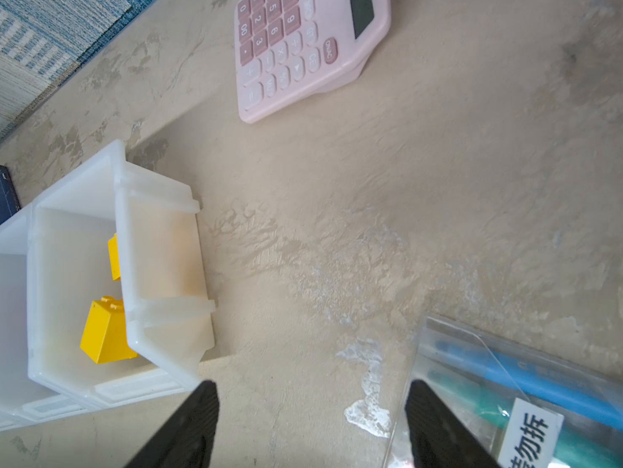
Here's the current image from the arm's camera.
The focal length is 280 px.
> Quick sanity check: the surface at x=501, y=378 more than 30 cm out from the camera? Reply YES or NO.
NO
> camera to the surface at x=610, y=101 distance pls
15.9 cm
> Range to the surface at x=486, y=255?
17.4 cm
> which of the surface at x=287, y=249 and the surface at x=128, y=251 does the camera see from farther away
The surface at x=287, y=249
